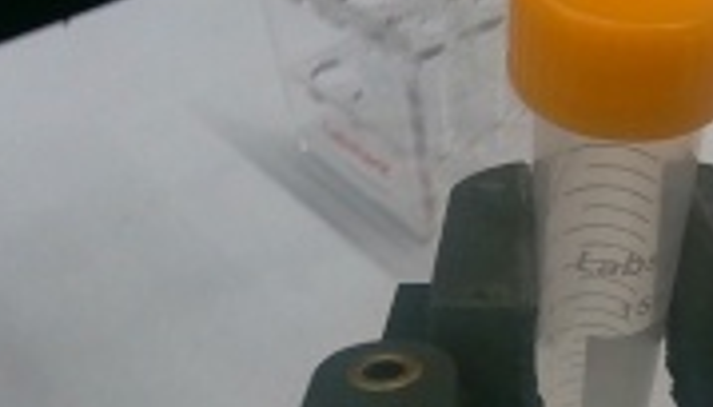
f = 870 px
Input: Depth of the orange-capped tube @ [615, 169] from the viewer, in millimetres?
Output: Somewhere near 74 millimetres.
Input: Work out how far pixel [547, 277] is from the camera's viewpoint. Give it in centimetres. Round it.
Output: I'd say 9 centimetres.
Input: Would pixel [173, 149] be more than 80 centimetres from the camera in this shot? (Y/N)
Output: N
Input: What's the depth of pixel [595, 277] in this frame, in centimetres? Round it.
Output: 9 centimetres from the camera.
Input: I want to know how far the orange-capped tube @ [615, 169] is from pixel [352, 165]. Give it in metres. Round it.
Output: Somewhere around 0.24 metres.
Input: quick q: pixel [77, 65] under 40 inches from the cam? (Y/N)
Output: Y
